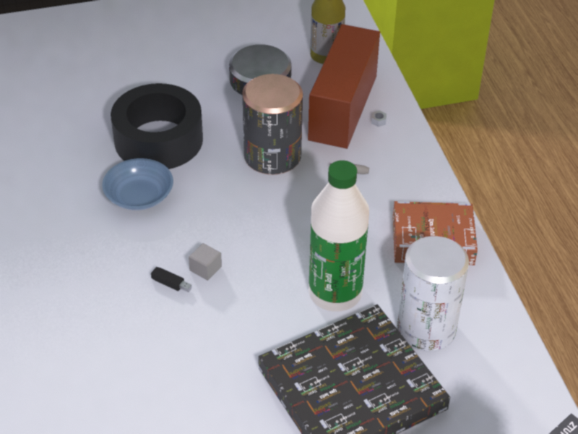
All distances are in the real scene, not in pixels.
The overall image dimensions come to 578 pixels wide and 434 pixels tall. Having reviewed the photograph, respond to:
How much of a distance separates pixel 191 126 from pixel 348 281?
0.318 m

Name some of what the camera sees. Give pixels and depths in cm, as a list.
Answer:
- bowl (137, 184): 143.3 cm
- can (272, 124): 138.6 cm

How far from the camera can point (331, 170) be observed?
46.53 inches

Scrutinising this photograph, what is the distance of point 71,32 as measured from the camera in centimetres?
165.4

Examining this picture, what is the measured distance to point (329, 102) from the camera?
4.722 feet

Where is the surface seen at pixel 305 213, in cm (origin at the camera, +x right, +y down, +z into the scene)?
(2.0, -0.5, 140.6)

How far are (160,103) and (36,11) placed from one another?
0.316m

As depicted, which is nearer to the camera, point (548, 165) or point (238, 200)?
point (238, 200)

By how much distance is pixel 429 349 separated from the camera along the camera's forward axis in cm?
125.3

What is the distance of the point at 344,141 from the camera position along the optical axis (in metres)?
1.478

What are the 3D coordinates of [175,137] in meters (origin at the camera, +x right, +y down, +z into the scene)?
(-0.141, -0.100, 1.429)

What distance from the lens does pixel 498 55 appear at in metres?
2.911

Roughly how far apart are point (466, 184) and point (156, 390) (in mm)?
1488

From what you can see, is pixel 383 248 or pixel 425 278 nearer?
pixel 425 278

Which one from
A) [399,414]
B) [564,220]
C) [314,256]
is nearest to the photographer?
[399,414]

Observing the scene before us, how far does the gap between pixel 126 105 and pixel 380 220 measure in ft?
1.177

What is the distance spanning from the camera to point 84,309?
1297 mm

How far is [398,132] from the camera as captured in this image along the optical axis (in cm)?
151.2
